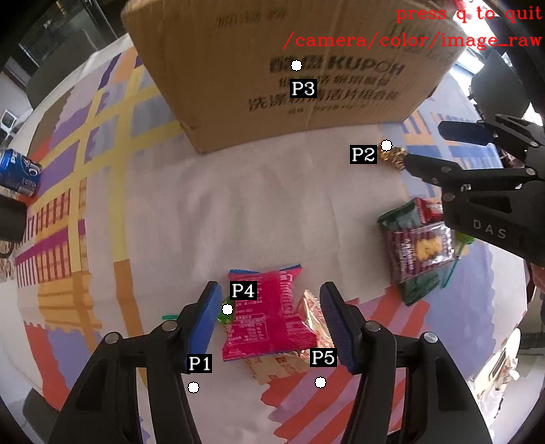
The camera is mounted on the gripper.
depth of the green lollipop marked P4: 13.9 centimeters.
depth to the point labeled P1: 14.7 centimeters.
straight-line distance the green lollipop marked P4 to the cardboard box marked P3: 16.7 centimeters.
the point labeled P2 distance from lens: 18.1 centimeters.
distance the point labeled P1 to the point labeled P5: 11.8 centimeters.
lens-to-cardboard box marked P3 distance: 9.6 centimeters.
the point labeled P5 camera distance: 14.8 centimeters.
